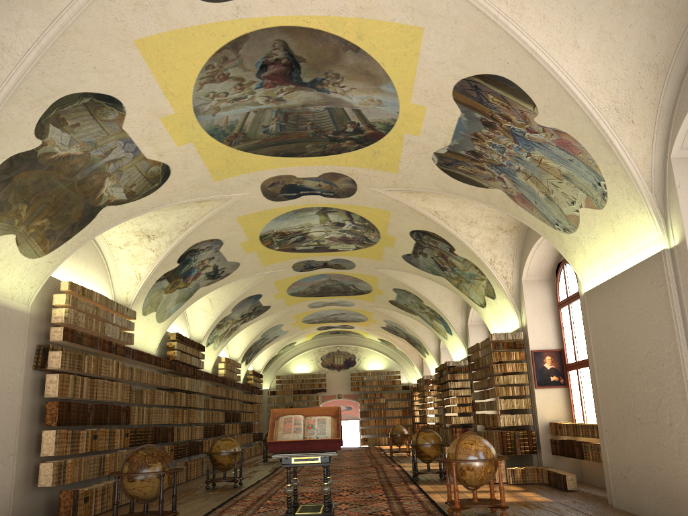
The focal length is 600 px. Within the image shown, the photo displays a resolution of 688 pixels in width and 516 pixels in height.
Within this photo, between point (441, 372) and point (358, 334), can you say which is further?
point (358, 334)

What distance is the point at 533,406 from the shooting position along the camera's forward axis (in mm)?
15692

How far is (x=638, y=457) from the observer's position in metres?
9.83

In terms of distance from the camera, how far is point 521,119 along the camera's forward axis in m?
9.80

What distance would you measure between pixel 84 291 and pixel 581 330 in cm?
1165

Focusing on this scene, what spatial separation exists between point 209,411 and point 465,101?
1815 cm

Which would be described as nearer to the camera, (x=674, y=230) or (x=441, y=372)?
(x=674, y=230)

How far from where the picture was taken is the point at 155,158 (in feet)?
38.9

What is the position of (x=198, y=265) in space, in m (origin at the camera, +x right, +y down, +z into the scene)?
(-4.44, -0.15, 18.20)

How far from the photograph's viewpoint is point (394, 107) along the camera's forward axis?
10969 mm

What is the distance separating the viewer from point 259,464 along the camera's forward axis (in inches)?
1016

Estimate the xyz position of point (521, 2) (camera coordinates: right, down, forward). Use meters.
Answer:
(2.30, -3.48, 7.75)

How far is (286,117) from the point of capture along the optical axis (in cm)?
1164

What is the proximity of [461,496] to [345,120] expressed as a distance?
331 inches

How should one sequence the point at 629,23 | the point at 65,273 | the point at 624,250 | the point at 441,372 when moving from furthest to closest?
the point at 441,372, the point at 65,273, the point at 624,250, the point at 629,23

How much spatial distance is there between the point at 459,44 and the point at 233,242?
1083cm

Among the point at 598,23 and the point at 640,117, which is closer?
the point at 598,23

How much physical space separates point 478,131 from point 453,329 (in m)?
14.5

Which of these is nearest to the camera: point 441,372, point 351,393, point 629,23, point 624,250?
point 629,23

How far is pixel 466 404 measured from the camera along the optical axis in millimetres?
24434

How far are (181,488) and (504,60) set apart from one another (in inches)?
565

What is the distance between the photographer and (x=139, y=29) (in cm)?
848

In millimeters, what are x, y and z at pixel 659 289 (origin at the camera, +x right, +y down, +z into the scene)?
(4740, 301, 8951)
